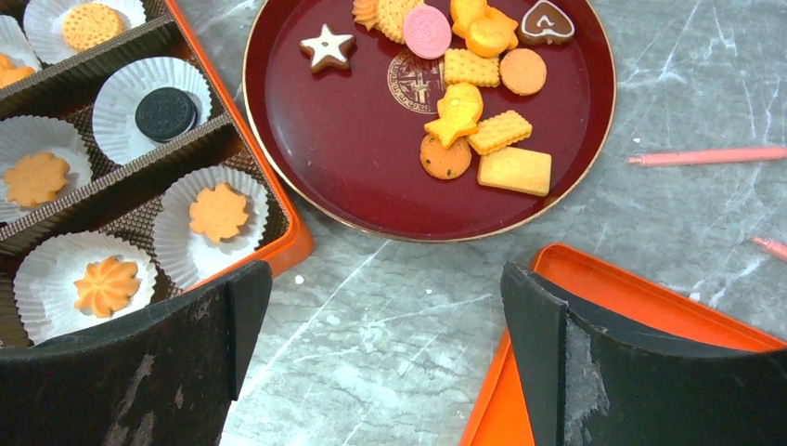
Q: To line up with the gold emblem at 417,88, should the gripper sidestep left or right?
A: right
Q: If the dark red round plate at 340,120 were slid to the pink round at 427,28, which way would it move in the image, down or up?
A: up
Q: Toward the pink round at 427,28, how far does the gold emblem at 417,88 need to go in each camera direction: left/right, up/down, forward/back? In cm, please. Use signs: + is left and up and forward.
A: [-0.9, 5.1, -0.2]
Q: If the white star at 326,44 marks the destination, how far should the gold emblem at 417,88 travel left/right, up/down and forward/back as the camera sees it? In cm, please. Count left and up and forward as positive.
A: [7.7, 3.7, -0.2]
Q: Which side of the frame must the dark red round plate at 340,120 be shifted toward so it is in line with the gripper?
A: right
